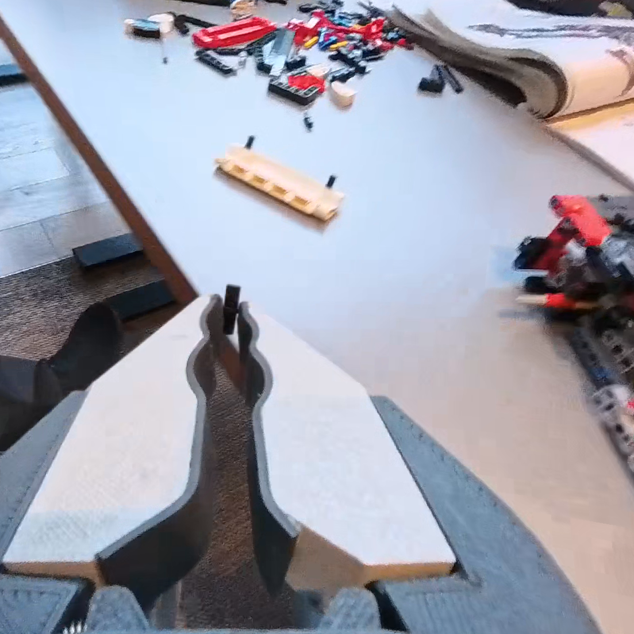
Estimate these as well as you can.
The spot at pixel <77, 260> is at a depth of 43 inches.
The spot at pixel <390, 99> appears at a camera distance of 17 inches.
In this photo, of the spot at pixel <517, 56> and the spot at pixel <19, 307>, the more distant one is the spot at pixel <19, 307>.
